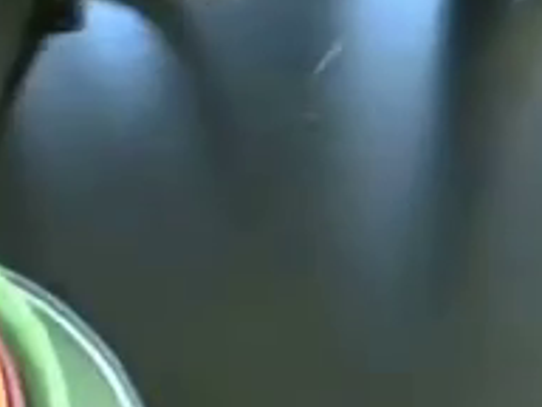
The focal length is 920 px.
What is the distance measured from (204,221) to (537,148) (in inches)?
5.83

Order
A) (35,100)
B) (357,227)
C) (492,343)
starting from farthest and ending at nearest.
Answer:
(35,100), (357,227), (492,343)

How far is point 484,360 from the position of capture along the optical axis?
0.322 m

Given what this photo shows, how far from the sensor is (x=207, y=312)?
33.7cm

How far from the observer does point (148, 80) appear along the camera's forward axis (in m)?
0.463

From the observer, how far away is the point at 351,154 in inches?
16.40

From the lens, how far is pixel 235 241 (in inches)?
14.53

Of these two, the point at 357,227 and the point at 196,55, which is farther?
the point at 196,55

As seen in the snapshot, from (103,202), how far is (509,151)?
0.175 meters

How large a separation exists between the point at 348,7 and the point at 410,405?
0.272 meters

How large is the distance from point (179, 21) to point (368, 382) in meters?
0.266

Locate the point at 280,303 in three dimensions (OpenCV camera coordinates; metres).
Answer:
(0.003, 0.037, 0.342)

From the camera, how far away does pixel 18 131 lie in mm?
428

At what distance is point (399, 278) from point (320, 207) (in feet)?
0.163

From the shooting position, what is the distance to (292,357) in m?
0.322

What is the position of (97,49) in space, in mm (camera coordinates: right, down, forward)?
(-93, -81, 486)

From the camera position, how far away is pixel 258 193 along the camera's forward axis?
392 mm

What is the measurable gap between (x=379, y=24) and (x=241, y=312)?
0.222m

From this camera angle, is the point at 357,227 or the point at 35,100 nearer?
the point at 357,227

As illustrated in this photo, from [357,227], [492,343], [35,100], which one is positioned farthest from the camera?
[35,100]

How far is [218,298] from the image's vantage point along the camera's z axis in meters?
0.344

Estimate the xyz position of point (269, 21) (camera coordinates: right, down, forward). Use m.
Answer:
(-0.003, -0.096, 0.508)
